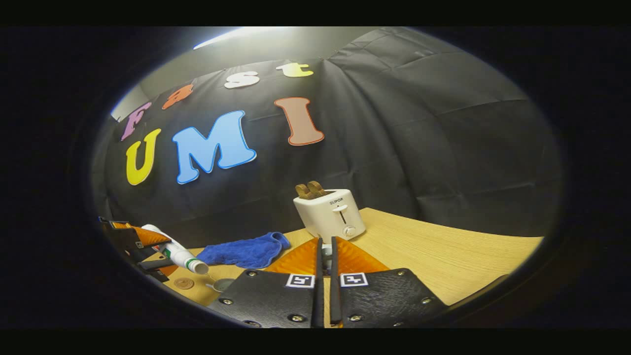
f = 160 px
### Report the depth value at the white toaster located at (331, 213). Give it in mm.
355

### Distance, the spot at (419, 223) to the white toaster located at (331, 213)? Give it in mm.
225

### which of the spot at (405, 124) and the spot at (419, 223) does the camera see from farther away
spot at (405, 124)

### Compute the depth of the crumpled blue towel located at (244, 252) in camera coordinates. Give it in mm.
462

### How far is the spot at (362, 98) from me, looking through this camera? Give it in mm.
498

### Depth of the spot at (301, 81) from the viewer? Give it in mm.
548

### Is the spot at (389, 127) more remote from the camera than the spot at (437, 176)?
Yep

